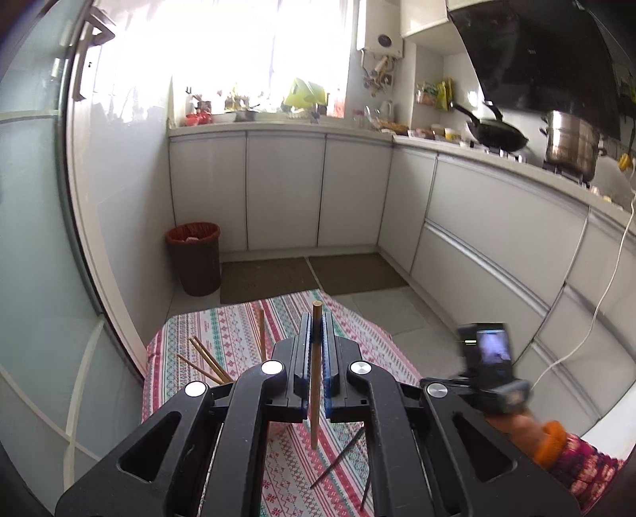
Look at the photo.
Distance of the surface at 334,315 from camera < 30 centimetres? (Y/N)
N
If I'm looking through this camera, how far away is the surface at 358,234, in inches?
It's roughly 57.6 inches from the lens.
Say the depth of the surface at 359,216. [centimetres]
Depth: 139.5 centimetres.
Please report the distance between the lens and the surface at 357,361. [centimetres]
The surface at 357,361 sits about 8.1 centimetres away.
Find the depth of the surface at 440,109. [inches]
It's roughly 52.5 inches from the lens.
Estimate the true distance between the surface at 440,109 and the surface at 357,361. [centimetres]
About 187.3 centimetres apart.
